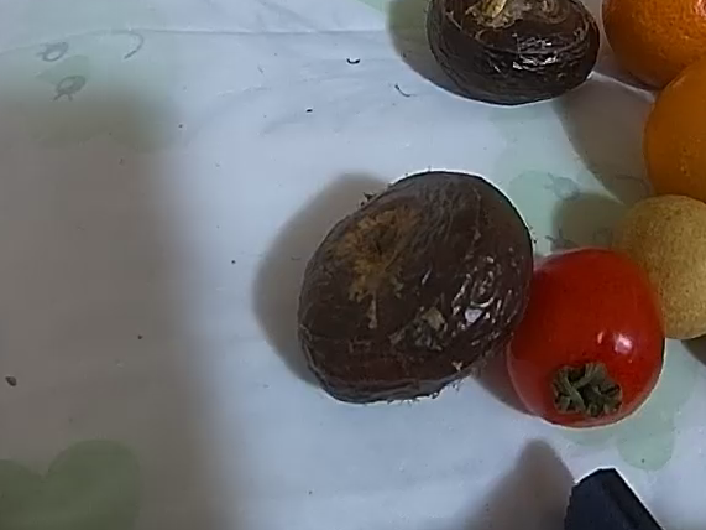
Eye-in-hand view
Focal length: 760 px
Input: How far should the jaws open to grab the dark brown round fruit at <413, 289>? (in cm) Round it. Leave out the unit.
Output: 4
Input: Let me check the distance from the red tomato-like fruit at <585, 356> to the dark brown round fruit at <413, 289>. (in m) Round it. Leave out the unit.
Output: 0.03
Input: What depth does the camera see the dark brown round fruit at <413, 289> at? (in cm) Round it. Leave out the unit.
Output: 11
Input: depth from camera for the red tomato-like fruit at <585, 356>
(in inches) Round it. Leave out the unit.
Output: 4
